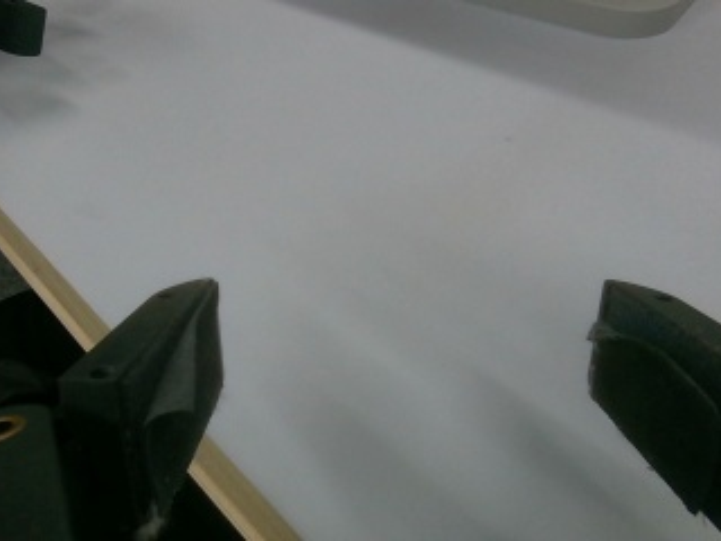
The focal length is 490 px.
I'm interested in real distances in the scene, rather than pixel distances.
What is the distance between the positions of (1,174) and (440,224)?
18.5 cm

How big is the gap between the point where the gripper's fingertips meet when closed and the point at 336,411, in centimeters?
3.7

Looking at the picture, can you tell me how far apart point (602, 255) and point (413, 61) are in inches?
5.03

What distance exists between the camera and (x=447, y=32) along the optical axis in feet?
0.777

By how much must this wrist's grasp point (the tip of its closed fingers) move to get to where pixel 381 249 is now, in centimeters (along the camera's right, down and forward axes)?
(-0.2, -1.3, 4.7)

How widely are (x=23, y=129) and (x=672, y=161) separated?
27.0 centimetres

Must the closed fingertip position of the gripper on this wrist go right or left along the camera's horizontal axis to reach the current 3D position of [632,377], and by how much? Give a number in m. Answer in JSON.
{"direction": "right", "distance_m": 0.038}

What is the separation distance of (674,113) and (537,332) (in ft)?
0.375

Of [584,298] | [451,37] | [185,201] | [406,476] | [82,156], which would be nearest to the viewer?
[406,476]

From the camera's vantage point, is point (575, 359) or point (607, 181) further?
point (607, 181)

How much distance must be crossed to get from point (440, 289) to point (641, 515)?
7.3cm

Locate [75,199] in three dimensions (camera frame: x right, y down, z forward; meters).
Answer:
(-0.111, -0.028, 0.190)

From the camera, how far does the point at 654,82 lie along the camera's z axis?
19.7 cm

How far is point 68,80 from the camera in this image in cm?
24.7

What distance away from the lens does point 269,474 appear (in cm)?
12.0

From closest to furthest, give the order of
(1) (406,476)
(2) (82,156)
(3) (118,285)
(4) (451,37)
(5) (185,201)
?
(1) (406,476) → (3) (118,285) → (5) (185,201) → (2) (82,156) → (4) (451,37)

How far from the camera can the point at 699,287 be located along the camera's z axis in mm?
138

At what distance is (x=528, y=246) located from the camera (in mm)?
153

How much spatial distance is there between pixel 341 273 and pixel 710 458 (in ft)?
0.347

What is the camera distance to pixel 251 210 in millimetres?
176

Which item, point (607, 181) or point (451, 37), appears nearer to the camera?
point (607, 181)

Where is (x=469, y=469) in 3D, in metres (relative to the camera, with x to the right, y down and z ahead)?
(0.026, 0.047, 0.116)

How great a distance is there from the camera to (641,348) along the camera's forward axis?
0.081m

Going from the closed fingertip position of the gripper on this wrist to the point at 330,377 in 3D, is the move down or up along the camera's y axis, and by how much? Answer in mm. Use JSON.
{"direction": "down", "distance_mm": 23}

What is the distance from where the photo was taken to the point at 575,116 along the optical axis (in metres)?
0.189

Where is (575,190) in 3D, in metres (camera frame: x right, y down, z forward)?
(0.073, -0.027, 0.165)
